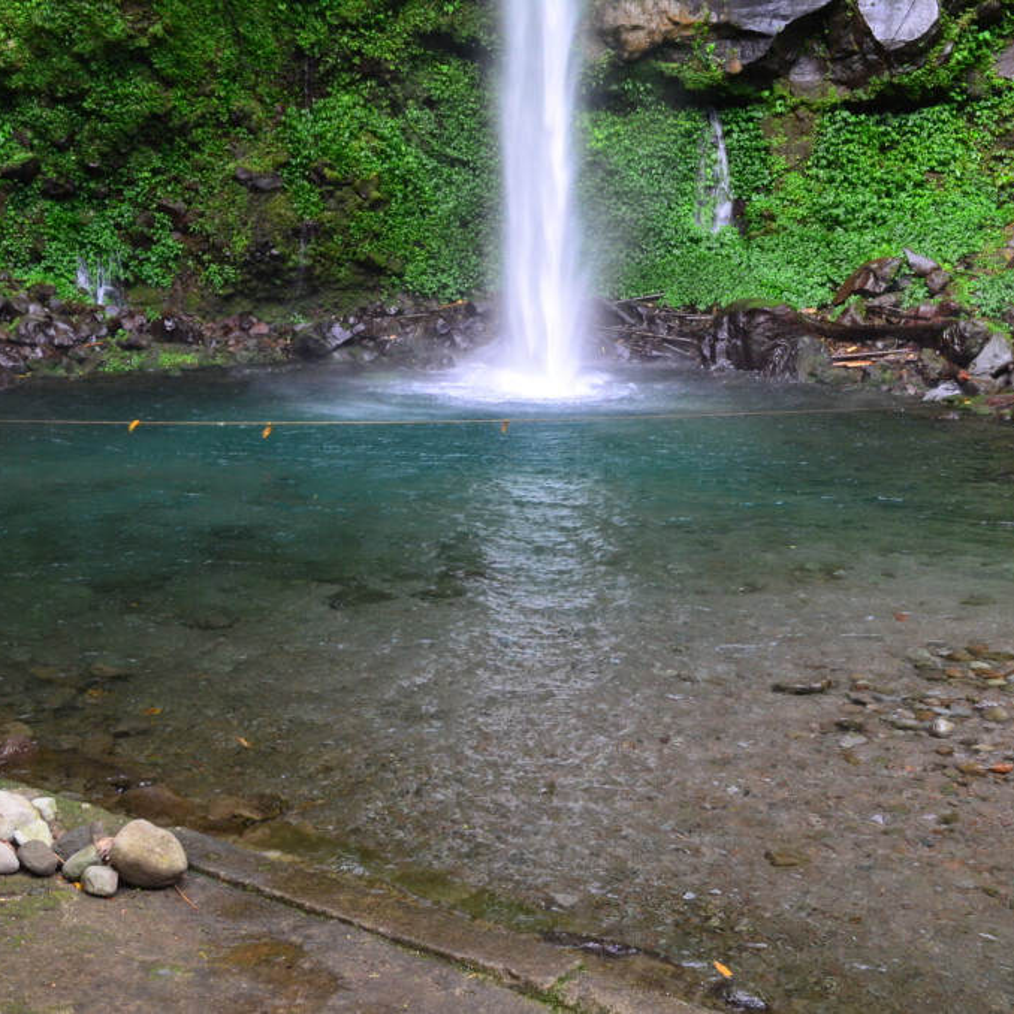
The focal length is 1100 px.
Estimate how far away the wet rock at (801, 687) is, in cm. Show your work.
Edges: (771, 690), (833, 684)
True size ~ 29.2 cm
Size in the image = sqrt((833 - 771)**2 + (690 - 684)**2) = 62 px
Depth = focal length * true size / size in the image = 1100 * 29.2 / 62 = 518.1 cm
